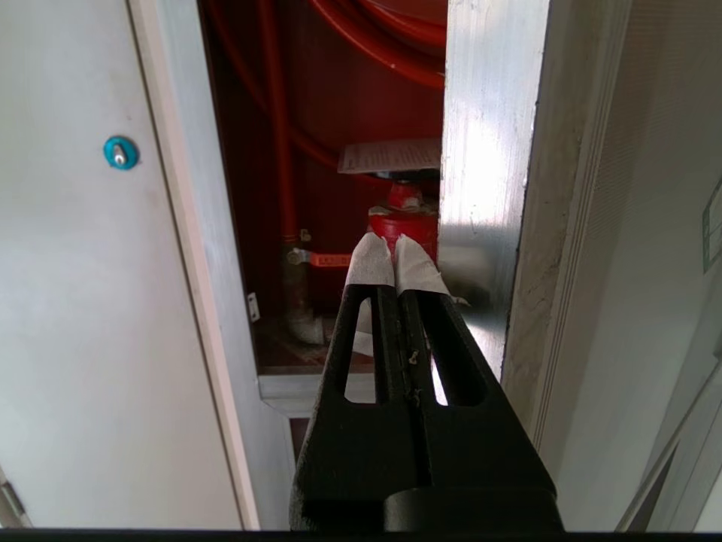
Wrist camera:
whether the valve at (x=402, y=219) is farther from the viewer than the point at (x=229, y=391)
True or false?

False.

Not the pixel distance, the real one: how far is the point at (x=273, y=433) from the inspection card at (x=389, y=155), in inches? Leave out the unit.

16.5

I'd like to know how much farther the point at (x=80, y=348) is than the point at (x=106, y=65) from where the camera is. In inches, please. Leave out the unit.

8.9

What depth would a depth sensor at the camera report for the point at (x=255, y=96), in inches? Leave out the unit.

23.5

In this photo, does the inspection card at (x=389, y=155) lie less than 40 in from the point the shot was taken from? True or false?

True.

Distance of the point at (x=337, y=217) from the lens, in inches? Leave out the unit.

27.6

